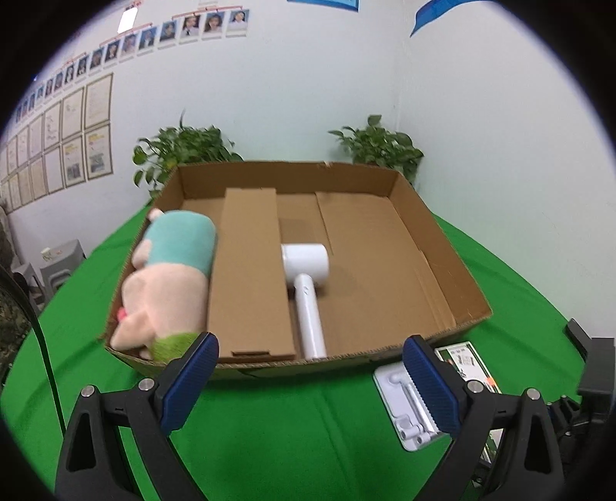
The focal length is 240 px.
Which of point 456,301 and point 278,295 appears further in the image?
point 456,301

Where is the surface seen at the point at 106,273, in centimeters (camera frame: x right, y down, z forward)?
(-43.3, 1.2, 36.5)

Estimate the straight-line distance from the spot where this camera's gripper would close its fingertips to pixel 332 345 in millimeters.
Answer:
153

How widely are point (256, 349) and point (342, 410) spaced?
0.368 feet

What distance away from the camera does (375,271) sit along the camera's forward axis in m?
0.355

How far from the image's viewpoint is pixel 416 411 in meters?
0.193

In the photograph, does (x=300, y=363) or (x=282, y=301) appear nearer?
(x=300, y=363)

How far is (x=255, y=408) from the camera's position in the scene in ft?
0.673

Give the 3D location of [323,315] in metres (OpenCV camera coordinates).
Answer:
(0.016, 0.060, 0.294)

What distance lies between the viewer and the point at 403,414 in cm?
19.5

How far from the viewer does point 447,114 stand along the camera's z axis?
0.701 meters

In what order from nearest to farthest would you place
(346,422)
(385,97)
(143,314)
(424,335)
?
(143,314) → (346,422) → (424,335) → (385,97)

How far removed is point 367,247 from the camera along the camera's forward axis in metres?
0.385

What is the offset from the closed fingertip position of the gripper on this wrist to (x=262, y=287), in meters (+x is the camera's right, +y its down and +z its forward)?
(-0.048, -0.015, 0.105)

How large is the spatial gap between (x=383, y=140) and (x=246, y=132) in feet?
2.207

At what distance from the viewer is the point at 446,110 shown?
0.700 meters

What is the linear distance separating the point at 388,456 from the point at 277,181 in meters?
0.456

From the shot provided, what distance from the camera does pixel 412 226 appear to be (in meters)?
0.426

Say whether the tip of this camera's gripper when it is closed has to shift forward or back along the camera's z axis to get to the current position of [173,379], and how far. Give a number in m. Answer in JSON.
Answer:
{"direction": "back", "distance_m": 0.064}

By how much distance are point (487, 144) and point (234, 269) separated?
2.814 feet

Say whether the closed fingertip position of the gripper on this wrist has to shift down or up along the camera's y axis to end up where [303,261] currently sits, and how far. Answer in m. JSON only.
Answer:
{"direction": "up", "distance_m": 0.043}

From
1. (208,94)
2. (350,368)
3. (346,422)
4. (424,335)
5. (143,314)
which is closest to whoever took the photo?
(143,314)

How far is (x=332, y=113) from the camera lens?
1.039m

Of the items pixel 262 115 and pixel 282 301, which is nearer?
pixel 282 301

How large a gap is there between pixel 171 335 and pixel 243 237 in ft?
0.469

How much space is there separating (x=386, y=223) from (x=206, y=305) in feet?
1.158

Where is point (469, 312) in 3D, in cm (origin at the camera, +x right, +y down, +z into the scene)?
(23.6, 6.6, 28.9)
